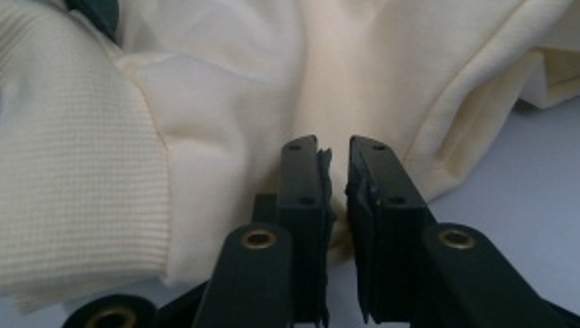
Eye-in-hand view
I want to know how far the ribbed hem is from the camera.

Around 7.0 centimetres.

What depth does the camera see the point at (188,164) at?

Around 7.6 centimetres.

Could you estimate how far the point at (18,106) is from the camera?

Around 7.4 centimetres.

